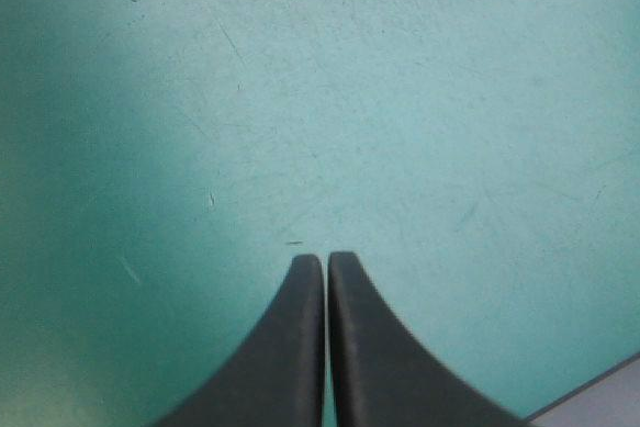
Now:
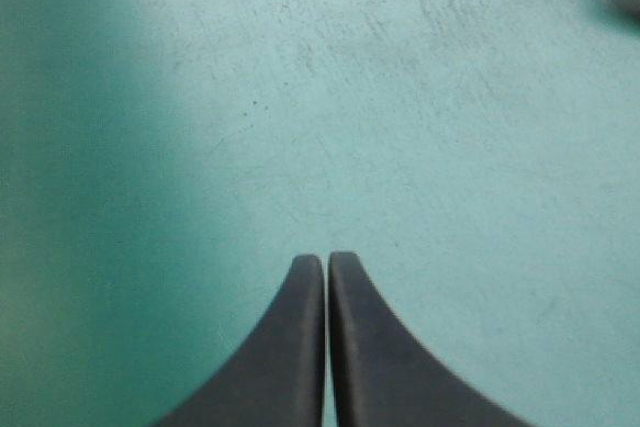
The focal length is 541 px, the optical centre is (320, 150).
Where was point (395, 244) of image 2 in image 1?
[313, 155]
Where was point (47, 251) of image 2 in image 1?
out of view
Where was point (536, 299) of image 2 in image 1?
[456, 207]
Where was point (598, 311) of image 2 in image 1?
[516, 215]
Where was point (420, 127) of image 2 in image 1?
[343, 15]
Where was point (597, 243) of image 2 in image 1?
[522, 144]
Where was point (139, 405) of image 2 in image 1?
[39, 346]
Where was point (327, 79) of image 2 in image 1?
out of view
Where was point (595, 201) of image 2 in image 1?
[524, 97]
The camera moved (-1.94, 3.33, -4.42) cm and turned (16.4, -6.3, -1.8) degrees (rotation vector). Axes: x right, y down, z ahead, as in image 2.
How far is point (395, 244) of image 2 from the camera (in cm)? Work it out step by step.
In image 1: (313, 155)
Lens distortion: small
With the camera's turn undone = (313, 155) rotated by (-16.4, 6.3, 1.8) degrees = (371, 316)
Parallax in y = 316 − 244 = 72 px
Pixels from centre = 316 − 150 = 166 px
Depth = (focal length × move down − pixels from centre × move ahead) / parallax = (541 × 3.33 − 166 × (-4.42)) / 72 = (1801.53 − (-733.72)) / 72 = 2535.25 / 72 = 35.2 cm
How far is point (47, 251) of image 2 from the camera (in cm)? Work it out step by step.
In image 1: out of view, so can't triangulate
Estimated depth ≈ 35.0 cm
